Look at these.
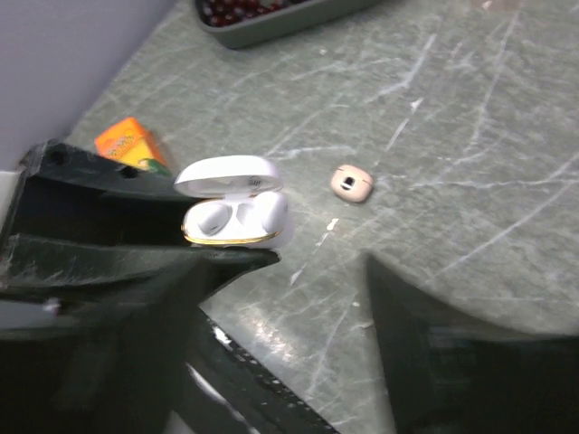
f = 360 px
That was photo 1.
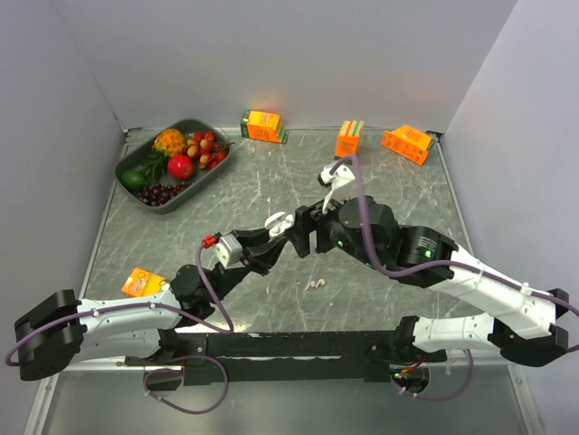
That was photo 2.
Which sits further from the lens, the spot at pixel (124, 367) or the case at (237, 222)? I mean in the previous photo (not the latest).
The case at (237, 222).

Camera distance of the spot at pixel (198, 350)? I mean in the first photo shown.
It's about 47.9 cm away.

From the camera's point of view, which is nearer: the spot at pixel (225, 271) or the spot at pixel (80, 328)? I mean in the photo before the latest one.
That's the spot at pixel (80, 328).

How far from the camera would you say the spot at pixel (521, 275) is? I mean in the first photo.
Roughly 42.1 cm.

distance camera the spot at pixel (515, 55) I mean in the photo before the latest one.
Roughly 50.0 cm.

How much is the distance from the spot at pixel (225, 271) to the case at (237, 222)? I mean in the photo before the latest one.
About 3.6 cm, straight-line.

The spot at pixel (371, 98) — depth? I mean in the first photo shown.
Roughly 53.1 cm.

